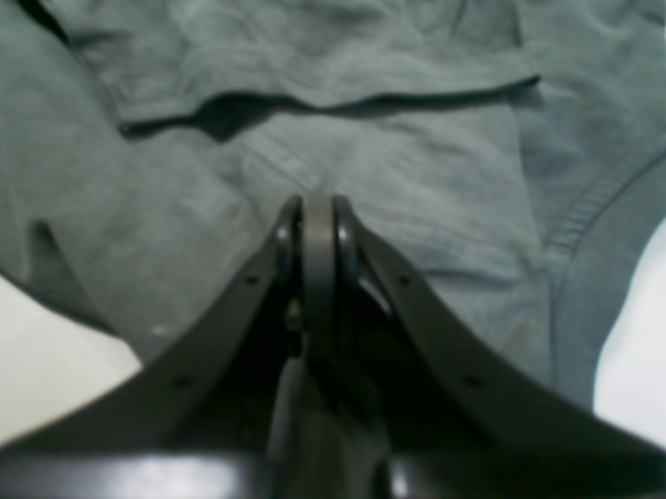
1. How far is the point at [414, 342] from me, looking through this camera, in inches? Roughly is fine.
3 in
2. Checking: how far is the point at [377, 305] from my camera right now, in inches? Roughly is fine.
3 in
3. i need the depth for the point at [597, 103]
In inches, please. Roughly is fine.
7 in
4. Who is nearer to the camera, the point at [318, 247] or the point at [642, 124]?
The point at [318, 247]
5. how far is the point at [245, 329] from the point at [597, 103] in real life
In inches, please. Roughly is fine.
7 in
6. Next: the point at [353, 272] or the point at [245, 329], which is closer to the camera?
The point at [245, 329]
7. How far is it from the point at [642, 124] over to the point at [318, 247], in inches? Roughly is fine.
7 in
